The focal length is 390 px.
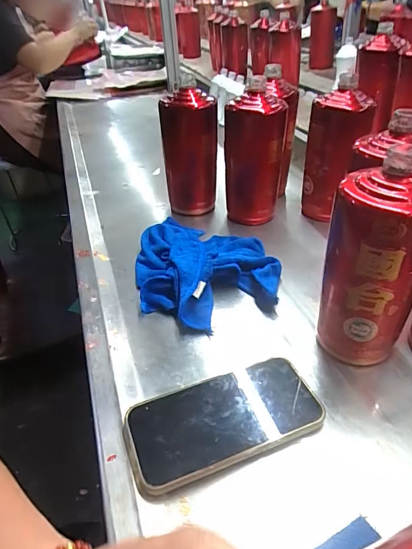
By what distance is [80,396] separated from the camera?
3.885 feet

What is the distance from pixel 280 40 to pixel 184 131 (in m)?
0.590

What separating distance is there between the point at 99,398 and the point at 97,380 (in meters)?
0.019

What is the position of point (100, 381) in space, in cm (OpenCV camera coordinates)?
(-10.0, 10.3, 37.7)

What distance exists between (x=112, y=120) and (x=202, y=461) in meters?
1.054

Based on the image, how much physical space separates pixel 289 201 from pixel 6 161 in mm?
1185

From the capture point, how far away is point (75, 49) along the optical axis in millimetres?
1141

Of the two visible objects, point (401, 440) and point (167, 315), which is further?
point (167, 315)

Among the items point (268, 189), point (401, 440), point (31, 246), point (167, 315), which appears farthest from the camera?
point (31, 246)

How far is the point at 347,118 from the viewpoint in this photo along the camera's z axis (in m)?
0.503

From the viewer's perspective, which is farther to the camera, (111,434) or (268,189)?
(268,189)

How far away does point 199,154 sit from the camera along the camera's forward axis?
626 millimetres

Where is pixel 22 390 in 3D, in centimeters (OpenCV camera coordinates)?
(-54.4, 34.6, 117.1)

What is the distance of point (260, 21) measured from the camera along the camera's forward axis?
0.939 meters

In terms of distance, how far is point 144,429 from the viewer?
0.324m

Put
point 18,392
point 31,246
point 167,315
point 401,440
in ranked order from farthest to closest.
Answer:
point 31,246
point 18,392
point 167,315
point 401,440

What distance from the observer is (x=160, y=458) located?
0.996 ft

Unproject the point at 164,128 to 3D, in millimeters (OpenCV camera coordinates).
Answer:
(-65, -225, 609)

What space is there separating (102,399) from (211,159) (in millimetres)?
416

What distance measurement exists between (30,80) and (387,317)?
1300 mm

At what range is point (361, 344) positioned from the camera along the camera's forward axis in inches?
14.24

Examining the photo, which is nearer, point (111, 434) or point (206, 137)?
point (111, 434)

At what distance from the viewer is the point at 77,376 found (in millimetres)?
1183
